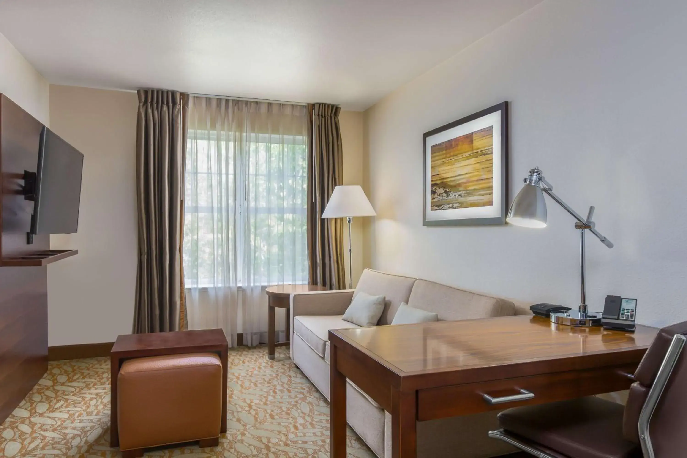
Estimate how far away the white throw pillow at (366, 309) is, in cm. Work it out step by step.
Edge pixels: (370, 294), (358, 325)
Real size across the view ≈ 25.3 cm
Size in pixels = √((370 - 358)² + (325 - 294)²) = 33 px
Focal length ≈ 450 px
Distance = focal length · real size / size in pixels = 450 · 25.3 / 33 = 345.0 cm
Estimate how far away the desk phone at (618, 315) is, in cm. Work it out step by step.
Edge pixels: (618, 296), (619, 330)
Real size across the view ≈ 14.4 cm
Size in pixels = √((619 - 618)² + (330 - 296)²) = 34 px
Distance = focal length · real size / size in pixels = 450 · 14.4 / 34 = 190.6 cm
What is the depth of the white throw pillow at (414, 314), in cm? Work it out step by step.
Edge pixels: (392, 319), (438, 316)
Real size across the view ≈ 28.8 cm
Size in pixels = √((438 - 392)² + (319 - 316)²) = 46 px
Distance = focal length · real size / size in pixels = 450 · 28.8 / 46 = 281.7 cm
